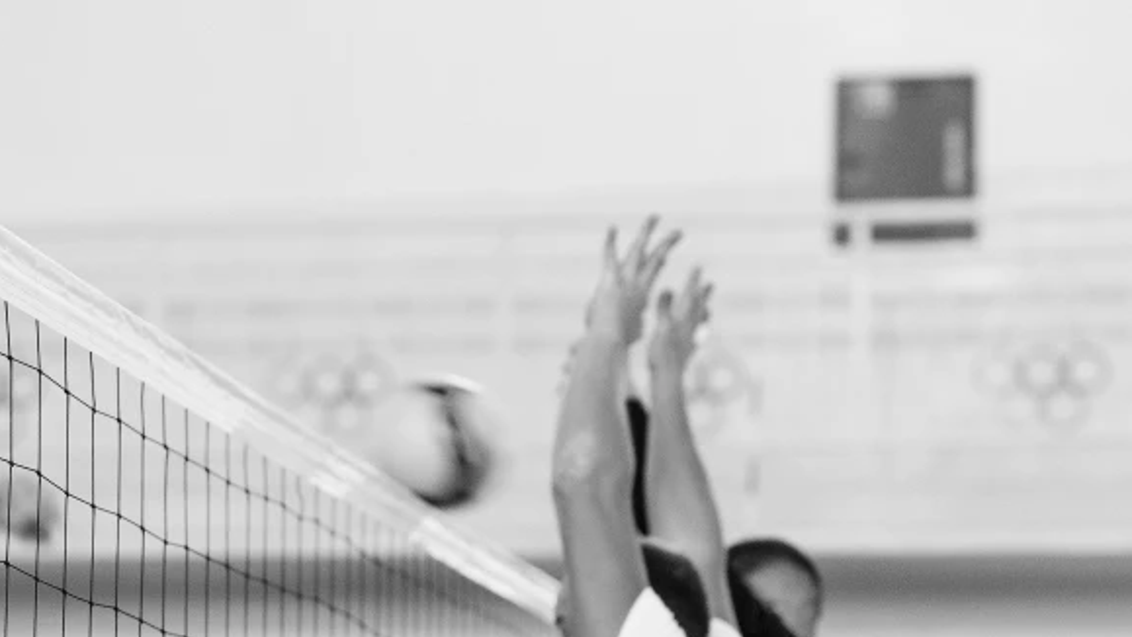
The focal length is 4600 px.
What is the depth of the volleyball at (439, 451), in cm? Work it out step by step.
Opposite edges: (439, 376), (440, 509)
Real span ≈ 28.0 cm
Span in pixels = √((440 - 439)² + (509 - 376)²) = 133 px
Depth = focal length × real span / span in pixels = 4600 × 28.0 / 133 = 968.4 cm
